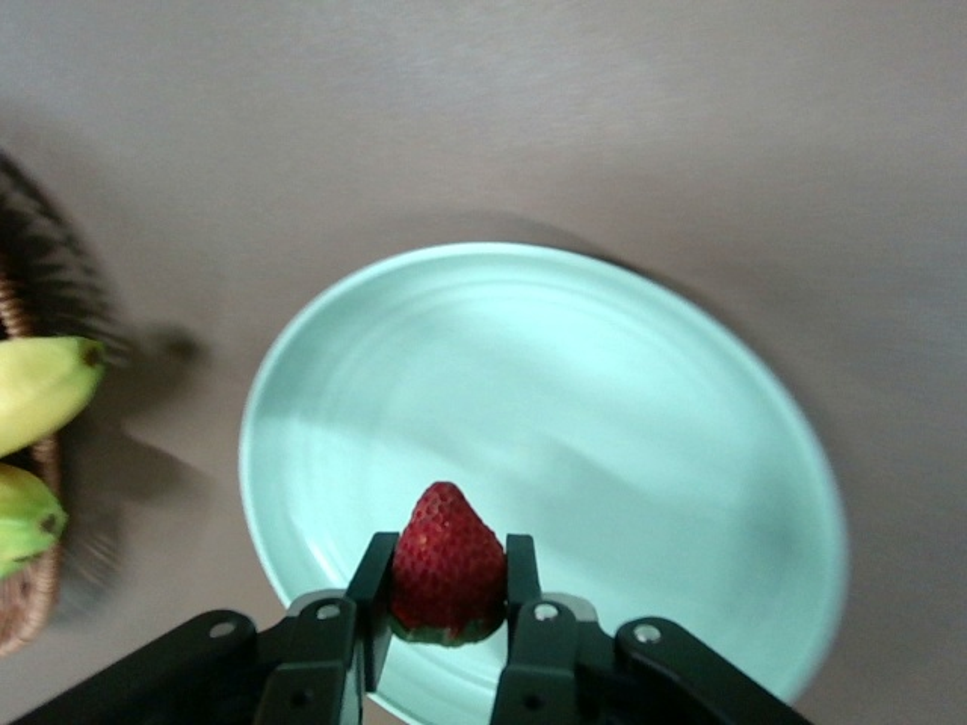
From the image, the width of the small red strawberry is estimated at 2.6 centimeters.
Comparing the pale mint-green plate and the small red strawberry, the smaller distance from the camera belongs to the small red strawberry.
